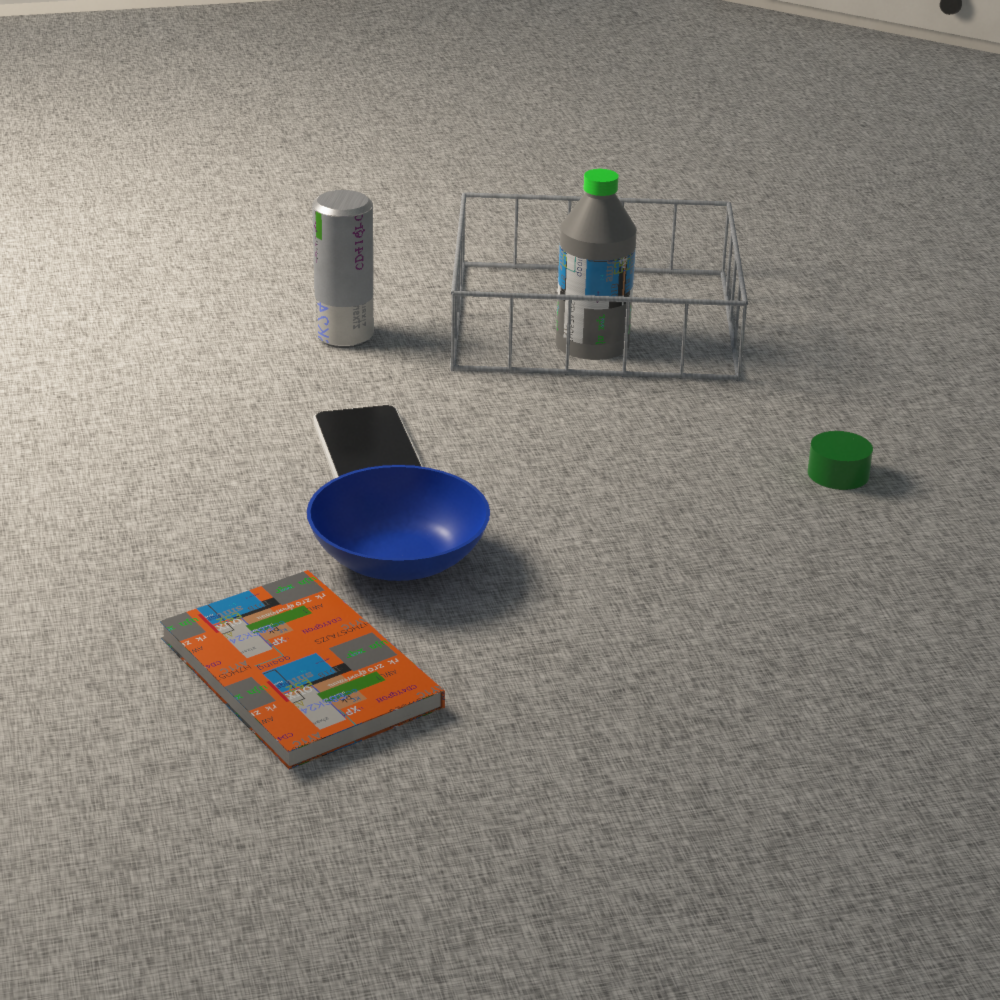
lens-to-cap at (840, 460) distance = 1.69 m
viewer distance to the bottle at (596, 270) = 1.84 m
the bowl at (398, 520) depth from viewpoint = 1.63 m
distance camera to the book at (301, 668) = 1.44 m
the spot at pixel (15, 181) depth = 2.20 m
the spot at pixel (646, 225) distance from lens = 2.15 m
